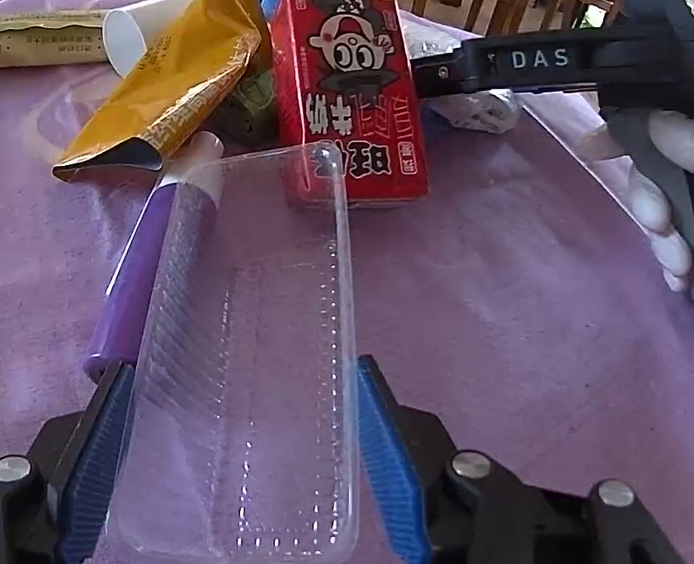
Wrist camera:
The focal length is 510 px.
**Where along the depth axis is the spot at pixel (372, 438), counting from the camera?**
Approximately 10.2 centimetres.

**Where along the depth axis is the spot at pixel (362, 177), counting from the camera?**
Approximately 18.2 centimetres.

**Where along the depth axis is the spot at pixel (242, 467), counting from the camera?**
Approximately 13.4 centimetres.

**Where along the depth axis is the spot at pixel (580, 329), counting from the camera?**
Approximately 20.0 centimetres.

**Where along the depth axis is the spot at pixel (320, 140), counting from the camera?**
Approximately 17.6 centimetres.

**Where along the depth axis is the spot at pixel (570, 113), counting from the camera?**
Approximately 31.4 centimetres.

